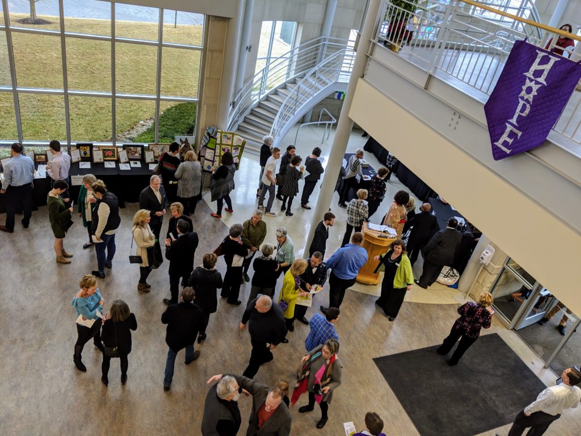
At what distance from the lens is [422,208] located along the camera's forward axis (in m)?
8.33

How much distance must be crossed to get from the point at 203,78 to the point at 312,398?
22.1ft

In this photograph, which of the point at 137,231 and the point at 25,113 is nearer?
the point at 137,231

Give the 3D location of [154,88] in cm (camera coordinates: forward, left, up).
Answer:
(945, 285, 271)

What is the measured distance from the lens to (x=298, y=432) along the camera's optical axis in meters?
5.45

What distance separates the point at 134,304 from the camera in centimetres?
678

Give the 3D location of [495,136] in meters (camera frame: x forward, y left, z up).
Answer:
(4.18, -1.90, 0.75)

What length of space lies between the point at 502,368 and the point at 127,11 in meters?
8.94

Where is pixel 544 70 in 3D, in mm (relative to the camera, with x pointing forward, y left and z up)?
(3719, -2095, 1219)

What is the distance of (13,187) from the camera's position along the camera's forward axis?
7.54m

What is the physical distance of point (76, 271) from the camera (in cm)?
718

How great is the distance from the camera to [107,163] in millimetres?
9055

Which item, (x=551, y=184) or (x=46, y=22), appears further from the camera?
(x=46, y=22)

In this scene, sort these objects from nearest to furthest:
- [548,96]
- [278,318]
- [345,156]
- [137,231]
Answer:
1. [548,96]
2. [278,318]
3. [137,231]
4. [345,156]

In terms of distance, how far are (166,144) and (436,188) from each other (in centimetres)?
633

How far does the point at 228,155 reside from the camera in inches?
342

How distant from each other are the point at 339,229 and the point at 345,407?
4617 millimetres

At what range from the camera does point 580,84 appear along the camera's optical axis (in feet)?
18.2

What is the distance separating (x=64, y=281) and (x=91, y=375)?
1948mm

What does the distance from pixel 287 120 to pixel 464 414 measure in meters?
8.70

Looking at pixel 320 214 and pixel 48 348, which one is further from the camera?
pixel 320 214

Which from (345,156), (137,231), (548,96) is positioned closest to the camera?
(548,96)

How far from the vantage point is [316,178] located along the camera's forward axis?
980cm
